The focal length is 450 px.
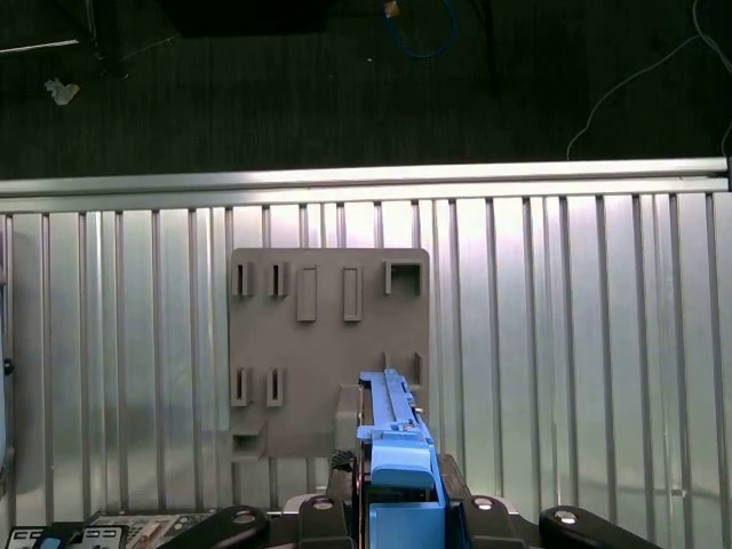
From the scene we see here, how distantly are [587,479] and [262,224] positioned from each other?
17.35 inches

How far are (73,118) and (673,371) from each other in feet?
5.080

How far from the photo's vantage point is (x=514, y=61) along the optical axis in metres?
1.316

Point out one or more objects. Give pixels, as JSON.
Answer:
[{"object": "disk", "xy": [389, 418]}]

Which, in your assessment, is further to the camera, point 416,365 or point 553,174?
point 553,174

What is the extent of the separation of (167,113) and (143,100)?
0.268 feet

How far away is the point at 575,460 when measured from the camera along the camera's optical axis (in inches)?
18.86

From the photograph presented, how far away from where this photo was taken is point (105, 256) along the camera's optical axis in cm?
48.0

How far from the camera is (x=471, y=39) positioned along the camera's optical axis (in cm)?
131.6

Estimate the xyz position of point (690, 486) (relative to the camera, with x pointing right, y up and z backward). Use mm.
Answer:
(348, -222, -480)

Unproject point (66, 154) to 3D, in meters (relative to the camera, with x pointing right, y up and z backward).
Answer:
(-0.870, 0.364, -1.301)

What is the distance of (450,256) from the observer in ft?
1.586

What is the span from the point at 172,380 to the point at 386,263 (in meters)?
0.259

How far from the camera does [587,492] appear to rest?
478 mm

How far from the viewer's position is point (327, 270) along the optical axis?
468 mm

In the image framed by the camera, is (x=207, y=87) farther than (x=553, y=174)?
Yes

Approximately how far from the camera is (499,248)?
48.3 cm

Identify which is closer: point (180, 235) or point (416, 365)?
point (416, 365)
